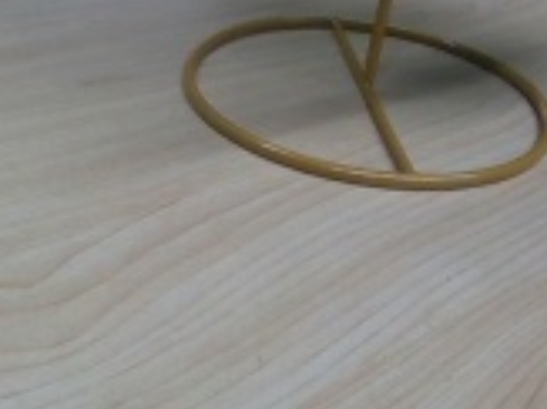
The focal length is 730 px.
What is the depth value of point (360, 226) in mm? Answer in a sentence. Point (360, 226) is at a depth of 241 mm.
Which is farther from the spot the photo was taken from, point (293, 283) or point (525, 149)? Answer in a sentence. Between point (293, 283) and point (525, 149), the greater distance from the camera belongs to point (525, 149).
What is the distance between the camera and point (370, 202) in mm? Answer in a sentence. The estimated depth of point (370, 202) from the camera is 253 mm.
